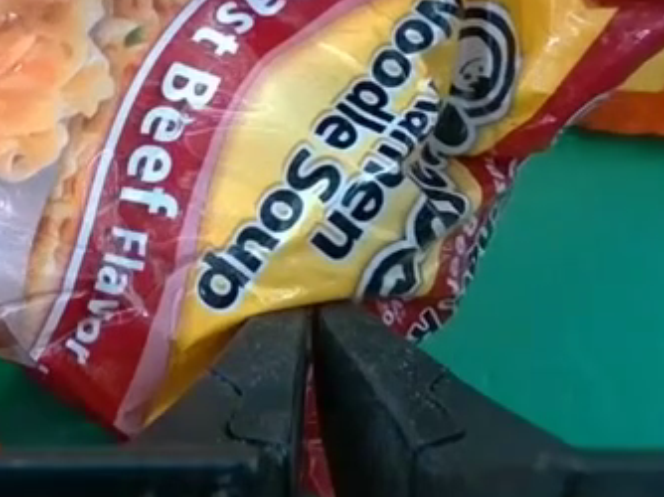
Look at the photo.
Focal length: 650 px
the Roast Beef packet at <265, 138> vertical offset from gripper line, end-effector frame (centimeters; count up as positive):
3.1
